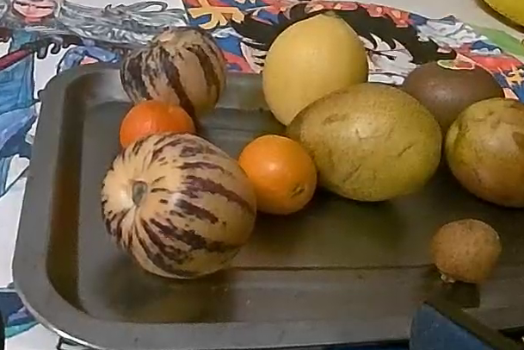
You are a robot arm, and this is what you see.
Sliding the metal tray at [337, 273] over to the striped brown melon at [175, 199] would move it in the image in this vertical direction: up.
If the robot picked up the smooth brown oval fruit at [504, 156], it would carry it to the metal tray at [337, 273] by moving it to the left in the frame.
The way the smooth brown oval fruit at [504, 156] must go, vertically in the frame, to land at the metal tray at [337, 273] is down.
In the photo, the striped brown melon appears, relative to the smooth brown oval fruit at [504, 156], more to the left.
